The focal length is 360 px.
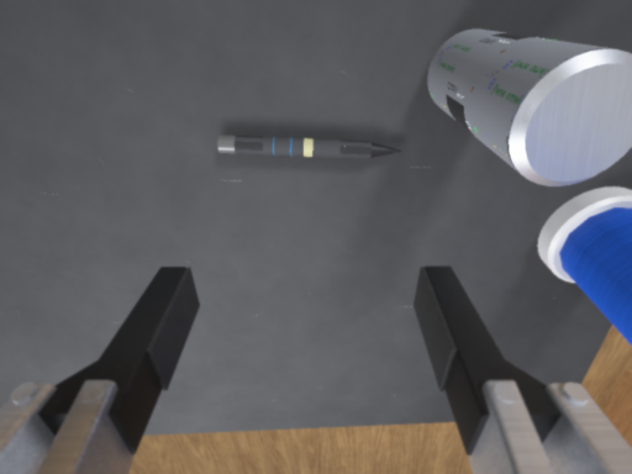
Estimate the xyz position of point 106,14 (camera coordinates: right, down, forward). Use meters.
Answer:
(-0.135, -0.144, 0.232)

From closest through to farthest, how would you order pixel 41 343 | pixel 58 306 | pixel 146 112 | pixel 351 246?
1. pixel 146 112
2. pixel 351 246
3. pixel 58 306
4. pixel 41 343

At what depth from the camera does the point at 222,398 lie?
457mm

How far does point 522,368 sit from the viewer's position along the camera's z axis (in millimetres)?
426

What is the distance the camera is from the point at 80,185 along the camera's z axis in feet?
0.975

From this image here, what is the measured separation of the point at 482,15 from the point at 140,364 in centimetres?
27.2

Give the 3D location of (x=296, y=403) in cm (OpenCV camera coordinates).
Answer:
(-2.5, 21.4, 46.3)

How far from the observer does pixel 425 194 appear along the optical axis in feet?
0.990

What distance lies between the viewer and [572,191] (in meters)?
0.301

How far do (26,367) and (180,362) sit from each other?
0.184 metres

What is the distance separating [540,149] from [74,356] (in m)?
0.486

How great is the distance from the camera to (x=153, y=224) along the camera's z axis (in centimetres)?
31.7

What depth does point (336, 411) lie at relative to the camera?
18.64 inches

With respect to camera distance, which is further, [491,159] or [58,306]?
[58,306]

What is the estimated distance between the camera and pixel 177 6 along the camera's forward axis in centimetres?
23.0

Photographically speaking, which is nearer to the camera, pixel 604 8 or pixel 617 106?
pixel 617 106

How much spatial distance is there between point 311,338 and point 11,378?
370 millimetres
